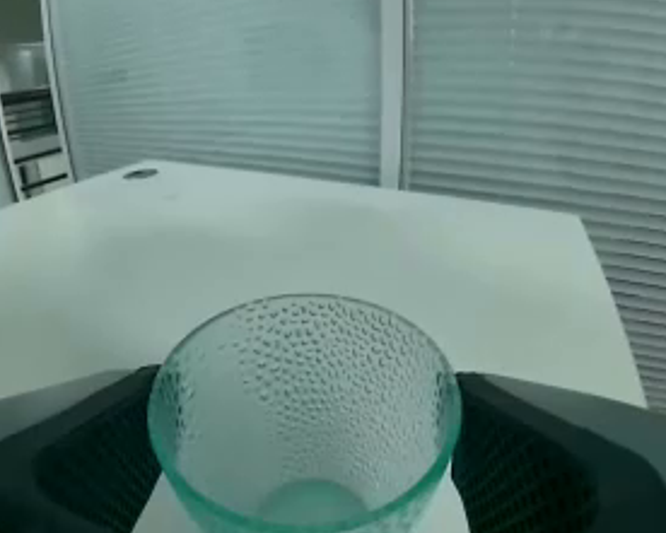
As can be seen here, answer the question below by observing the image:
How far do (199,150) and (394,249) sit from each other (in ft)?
1.961

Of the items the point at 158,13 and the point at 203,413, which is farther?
the point at 158,13

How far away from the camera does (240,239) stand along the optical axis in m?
0.383

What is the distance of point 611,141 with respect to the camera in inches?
16.68

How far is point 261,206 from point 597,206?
0.483 meters

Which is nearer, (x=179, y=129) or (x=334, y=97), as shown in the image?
(x=334, y=97)

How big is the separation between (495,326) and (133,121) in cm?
94.3

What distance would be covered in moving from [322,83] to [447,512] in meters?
0.602

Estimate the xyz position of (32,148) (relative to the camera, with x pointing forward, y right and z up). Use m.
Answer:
(1.806, -1.924, 0.677)

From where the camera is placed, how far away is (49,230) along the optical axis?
15.74 inches

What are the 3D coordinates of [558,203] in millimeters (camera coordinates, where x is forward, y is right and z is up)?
(497, 338, 82)

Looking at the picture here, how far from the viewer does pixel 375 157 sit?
59.7 centimetres

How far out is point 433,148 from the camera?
54.0cm

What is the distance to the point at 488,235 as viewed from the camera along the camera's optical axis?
38.3 centimetres

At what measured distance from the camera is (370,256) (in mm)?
352

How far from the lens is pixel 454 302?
0.286 metres

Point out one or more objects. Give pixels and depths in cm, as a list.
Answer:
- table [252, 252]: 36.1 cm

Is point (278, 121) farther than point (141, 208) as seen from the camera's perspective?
Yes
